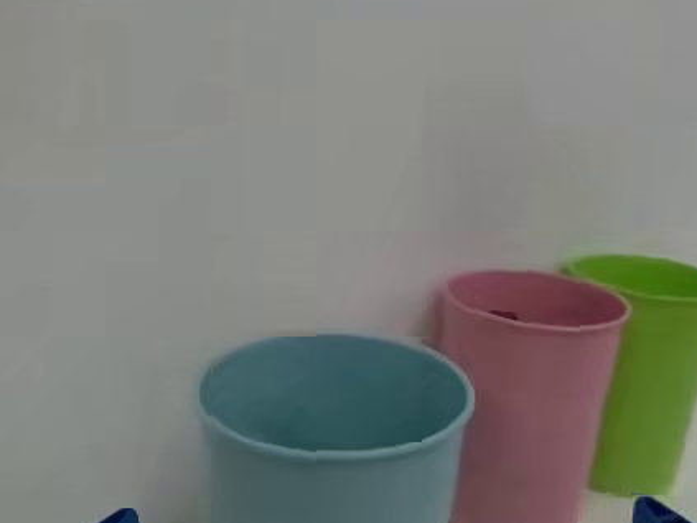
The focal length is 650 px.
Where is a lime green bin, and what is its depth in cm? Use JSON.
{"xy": [668, 342], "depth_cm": 59.3}
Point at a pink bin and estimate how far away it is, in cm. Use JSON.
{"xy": [539, 367], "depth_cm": 50.7}
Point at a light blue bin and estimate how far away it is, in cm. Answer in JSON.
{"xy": [330, 495], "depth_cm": 31.7}
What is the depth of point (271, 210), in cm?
49.6
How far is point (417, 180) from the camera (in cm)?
55.7
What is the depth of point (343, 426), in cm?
45.8
